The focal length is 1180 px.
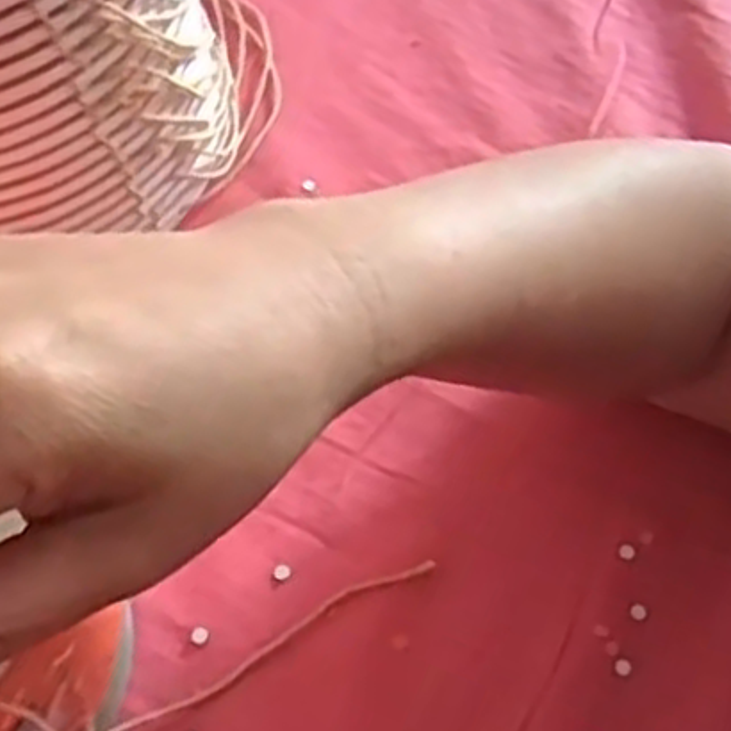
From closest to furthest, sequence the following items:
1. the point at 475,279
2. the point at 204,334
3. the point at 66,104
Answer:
1. the point at 204,334
2. the point at 475,279
3. the point at 66,104

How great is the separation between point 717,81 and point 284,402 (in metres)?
0.341

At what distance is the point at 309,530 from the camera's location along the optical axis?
1.313 ft

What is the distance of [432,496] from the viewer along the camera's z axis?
40.3cm

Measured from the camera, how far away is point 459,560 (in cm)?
39.2

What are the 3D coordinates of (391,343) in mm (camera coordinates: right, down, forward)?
(6, -5, 250)

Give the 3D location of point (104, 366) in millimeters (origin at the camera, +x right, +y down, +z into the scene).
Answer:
(-43, 0, 198)

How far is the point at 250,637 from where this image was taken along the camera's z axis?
1.255ft

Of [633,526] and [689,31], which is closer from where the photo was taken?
[633,526]

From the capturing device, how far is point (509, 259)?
0.279m

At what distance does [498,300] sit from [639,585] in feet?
0.500

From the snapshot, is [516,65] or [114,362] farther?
[516,65]

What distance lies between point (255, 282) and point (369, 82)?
11.68 inches

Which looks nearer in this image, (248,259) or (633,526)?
(248,259)

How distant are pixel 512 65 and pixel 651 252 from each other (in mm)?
211

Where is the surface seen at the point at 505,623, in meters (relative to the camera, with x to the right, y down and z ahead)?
(0.046, 0.084, 0.381)

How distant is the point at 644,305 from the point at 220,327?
0.152 m

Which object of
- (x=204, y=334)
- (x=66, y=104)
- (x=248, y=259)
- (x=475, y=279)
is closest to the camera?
(x=204, y=334)

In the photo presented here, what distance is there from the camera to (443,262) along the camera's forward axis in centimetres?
26.3

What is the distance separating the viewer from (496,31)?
0.515 m

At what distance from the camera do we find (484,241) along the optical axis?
0.913 feet

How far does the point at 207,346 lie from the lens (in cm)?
21.1
